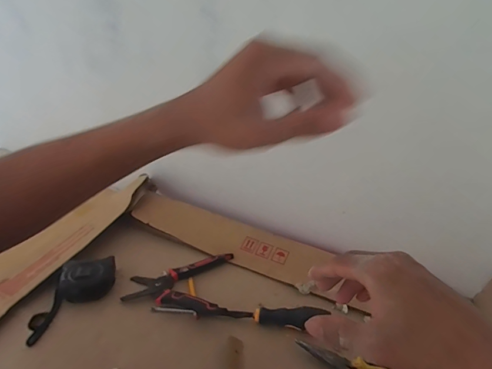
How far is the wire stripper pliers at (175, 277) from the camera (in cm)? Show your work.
Edge pixels: (131, 281), (233, 255)
Actual span parallel to the image plane ≈ 16.1 cm
Span in the image = √((233 - 131)² + (281 - 255)²) = 105 px
Focal length ≈ 340 px
Depth = focal length · actual span / span in the image = 340 · 16.1 / 105 = 52.1 cm
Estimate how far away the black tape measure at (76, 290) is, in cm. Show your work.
Edge pixels: (28, 324), (115, 264)
Actual span parallel to the image plane ≈ 15.1 cm
Span in the image = √((115 - 28)² + (324 - 264)²) = 106 px
Depth = focal length · actual span / span in the image = 340 · 15.1 / 106 = 48.4 cm
